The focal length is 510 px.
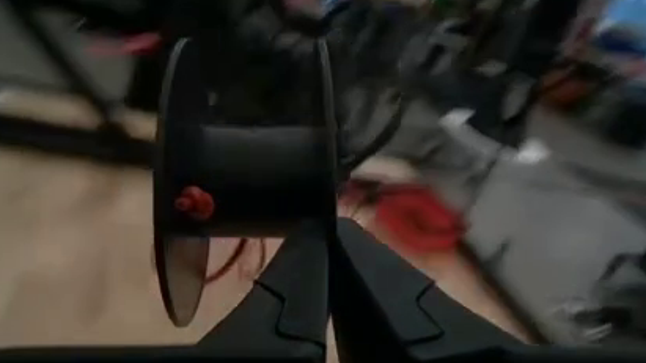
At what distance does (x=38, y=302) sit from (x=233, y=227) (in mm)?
427

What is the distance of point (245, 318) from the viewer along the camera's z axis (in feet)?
0.211

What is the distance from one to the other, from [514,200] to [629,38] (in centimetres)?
245.0

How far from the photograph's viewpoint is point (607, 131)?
16.125 ft

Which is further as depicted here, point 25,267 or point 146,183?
point 146,183

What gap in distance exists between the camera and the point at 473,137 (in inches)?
77.17

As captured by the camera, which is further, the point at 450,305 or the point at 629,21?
the point at 629,21

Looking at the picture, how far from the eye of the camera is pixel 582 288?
2.612 m

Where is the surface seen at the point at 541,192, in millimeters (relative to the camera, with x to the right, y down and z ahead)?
(1482, 69, 3630)

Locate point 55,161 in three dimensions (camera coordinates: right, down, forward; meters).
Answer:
(-0.357, -0.027, 0.650)

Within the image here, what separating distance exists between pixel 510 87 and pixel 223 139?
2.008 meters

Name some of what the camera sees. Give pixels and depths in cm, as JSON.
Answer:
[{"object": "small black spool", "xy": [242, 165], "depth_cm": 11.6}]

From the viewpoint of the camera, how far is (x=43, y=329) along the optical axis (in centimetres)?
43.3

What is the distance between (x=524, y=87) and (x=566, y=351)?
6.746ft

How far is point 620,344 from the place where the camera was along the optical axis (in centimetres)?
223.7

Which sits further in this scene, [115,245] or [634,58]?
[634,58]

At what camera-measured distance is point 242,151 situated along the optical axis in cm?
11.7

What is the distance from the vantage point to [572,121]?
16.647ft
